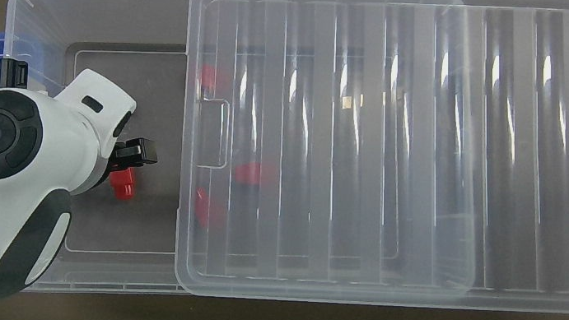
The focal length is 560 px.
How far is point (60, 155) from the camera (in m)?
0.450
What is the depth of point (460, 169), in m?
0.680
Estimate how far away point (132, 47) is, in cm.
87.7
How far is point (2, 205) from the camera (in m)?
0.433
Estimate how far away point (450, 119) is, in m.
0.686
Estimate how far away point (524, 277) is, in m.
0.656
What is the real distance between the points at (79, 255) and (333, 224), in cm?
39.0
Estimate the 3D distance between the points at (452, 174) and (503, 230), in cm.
8.7
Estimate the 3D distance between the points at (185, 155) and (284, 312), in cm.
31.3
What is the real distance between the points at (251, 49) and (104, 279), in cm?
40.7
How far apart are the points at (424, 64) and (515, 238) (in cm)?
23.3
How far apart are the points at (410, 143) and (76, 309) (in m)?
0.530
